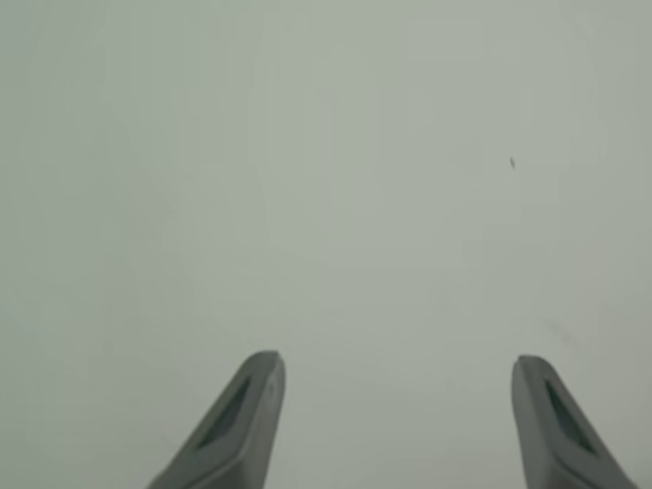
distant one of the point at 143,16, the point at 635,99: point at 143,16
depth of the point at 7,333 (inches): 26
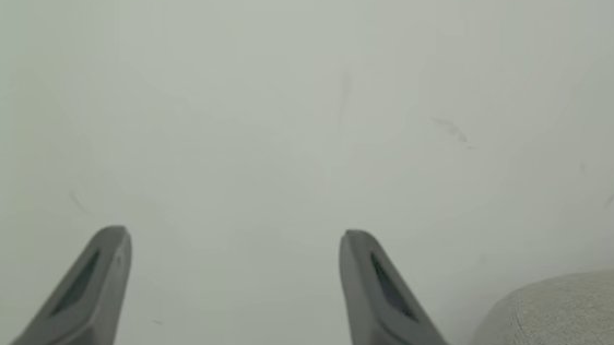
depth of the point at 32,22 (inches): 21
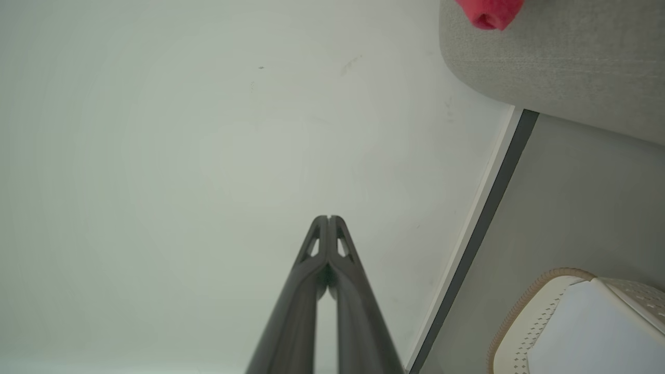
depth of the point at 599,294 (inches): 11
